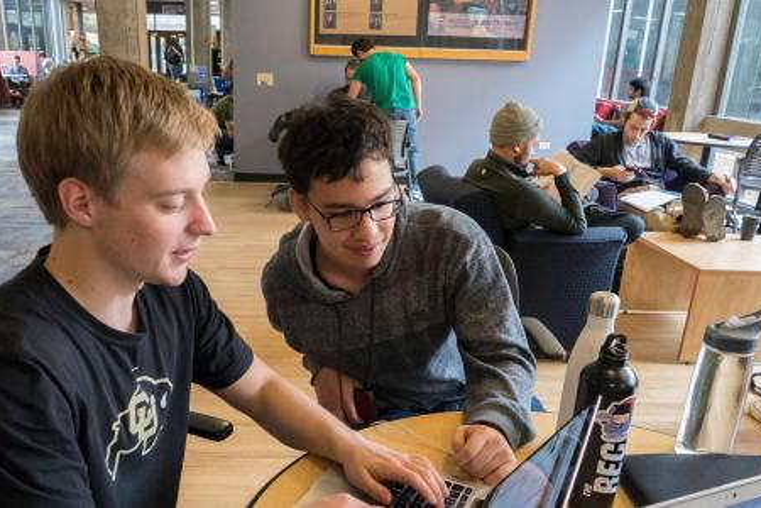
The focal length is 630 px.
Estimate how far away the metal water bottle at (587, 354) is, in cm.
92.7
